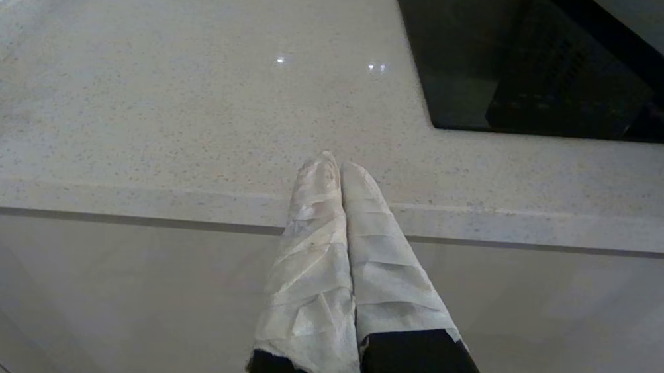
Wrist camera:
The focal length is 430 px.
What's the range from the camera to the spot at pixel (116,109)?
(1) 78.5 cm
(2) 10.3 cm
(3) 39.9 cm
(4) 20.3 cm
(3)

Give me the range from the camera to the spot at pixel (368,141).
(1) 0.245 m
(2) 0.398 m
(2)

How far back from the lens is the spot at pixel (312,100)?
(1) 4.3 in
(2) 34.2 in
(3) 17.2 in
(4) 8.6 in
(3)

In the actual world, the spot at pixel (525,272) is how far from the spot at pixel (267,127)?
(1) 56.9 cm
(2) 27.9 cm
(2)

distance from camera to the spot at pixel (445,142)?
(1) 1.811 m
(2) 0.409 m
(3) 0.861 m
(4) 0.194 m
(2)

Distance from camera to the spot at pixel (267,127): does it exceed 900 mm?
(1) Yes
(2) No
(2)

